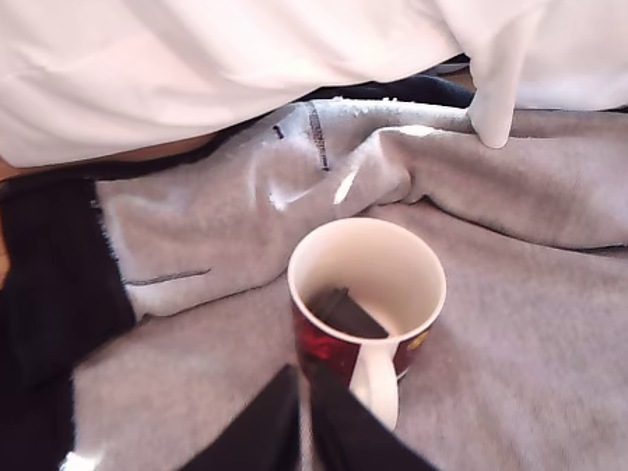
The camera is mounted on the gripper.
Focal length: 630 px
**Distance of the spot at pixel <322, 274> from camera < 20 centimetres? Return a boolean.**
false

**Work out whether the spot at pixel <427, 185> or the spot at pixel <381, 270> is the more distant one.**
the spot at pixel <427, 185>

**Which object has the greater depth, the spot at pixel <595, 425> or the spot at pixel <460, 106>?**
the spot at pixel <460, 106>

